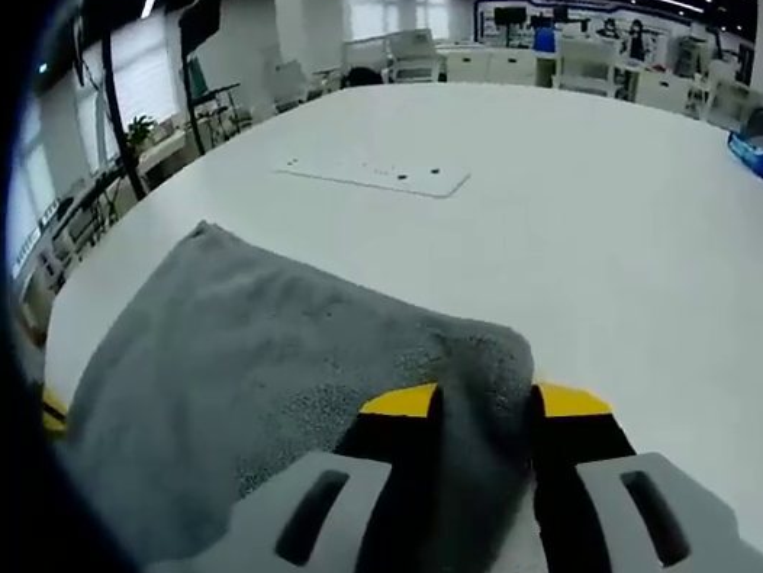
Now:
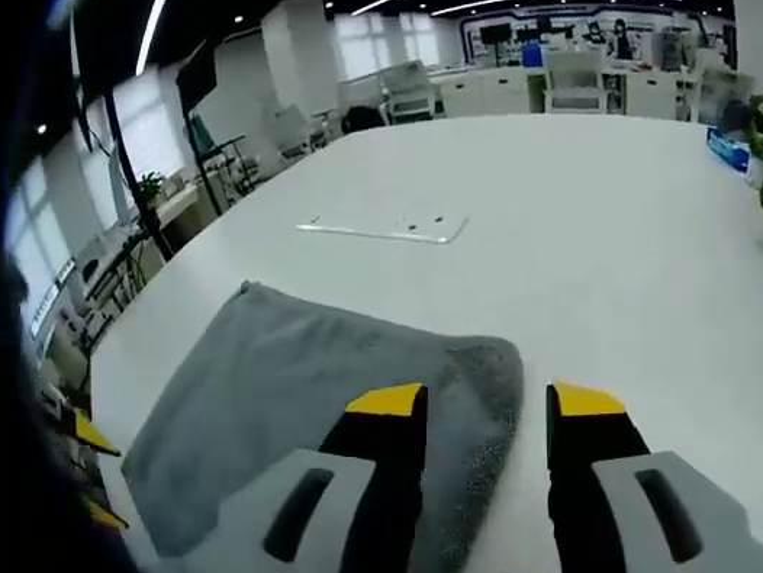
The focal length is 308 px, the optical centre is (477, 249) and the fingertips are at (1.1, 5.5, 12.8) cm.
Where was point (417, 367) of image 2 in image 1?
[391, 348]
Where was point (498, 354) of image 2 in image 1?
[504, 345]
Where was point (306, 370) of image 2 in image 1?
[249, 336]
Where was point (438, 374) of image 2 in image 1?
[419, 359]
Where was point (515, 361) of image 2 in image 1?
[527, 360]
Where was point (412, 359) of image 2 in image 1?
[386, 337]
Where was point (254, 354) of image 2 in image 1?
[192, 310]
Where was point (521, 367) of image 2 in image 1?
[532, 366]
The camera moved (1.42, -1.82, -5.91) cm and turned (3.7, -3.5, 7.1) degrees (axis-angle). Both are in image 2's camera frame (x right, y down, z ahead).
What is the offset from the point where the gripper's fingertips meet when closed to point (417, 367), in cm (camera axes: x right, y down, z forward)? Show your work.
In image 1: (391, 348)
Lens distortion: too large to triangulate
Depth by eye ≈ 20.8 cm
Right of the camera ≈ -4.4 cm
Down from the camera ≈ 8.5 cm
From the fingertips = (right, down, depth) − fingertips = (-4.4, 8.5, 20.8) − (1.1, 5.5, 12.8) = (-5.5, 3.0, 8.0) cm
Between the fingers? no
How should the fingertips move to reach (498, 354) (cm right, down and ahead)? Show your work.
In image 1: (504, 345)
Lens distortion: small
With the camera's turn undone = (504, 345) rotated by (-3.7, 3.5, -7.1) degrees = (537, 363)
Disparity in x = 537 − 498 = 39 px
Pixels from centre = 537 − 477 = 60 px
Depth = (focal length × move right − pixels from centre × move ahead) / disparity = (308 × 1.42 − 60 × (-5.91)) / 39 = (437.36 − (-354.6)) / 39 = 791.96 / 39 = 20.3 cm
Right of the camera ≈ 1.4 cm
Down from the camera ≈ 7.2 cm
From the fingertips = (right, down, depth) − fingertips = (1.4, 7.2, 20.3) − (1.1, 5.5, 12.8) = (0.3, 1.7, 7.5) cm
Between the fingers? no
